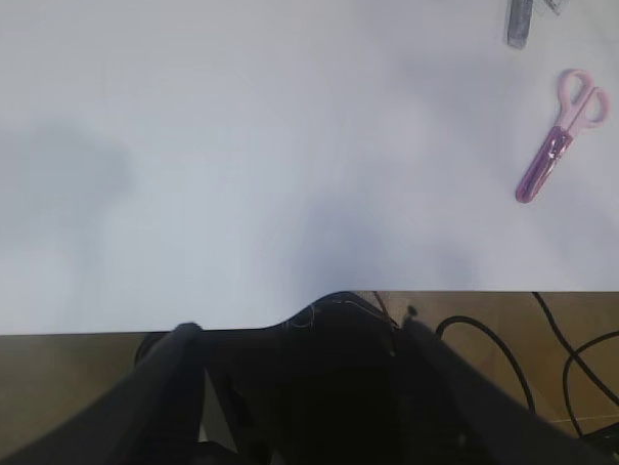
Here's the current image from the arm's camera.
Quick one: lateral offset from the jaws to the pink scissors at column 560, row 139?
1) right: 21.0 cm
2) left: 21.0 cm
1
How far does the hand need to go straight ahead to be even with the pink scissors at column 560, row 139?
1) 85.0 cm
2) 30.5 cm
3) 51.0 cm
2
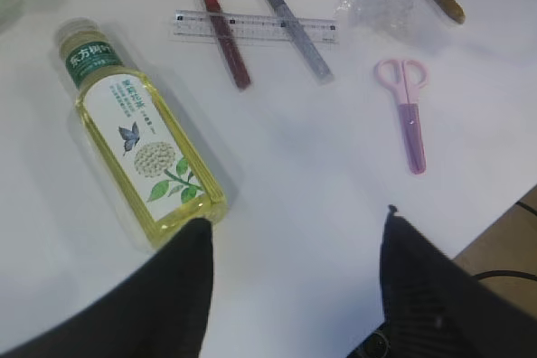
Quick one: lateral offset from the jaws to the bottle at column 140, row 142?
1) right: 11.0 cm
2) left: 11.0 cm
2
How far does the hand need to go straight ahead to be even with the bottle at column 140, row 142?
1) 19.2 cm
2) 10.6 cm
1
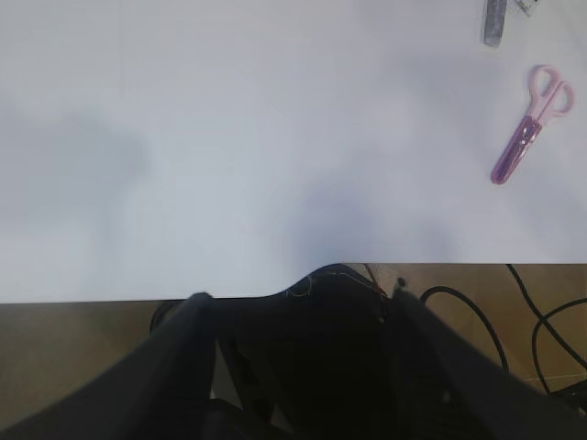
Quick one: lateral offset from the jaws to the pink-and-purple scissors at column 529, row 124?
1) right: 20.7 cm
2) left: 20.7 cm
1
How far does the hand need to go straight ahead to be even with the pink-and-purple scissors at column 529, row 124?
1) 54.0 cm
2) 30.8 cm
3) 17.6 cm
2
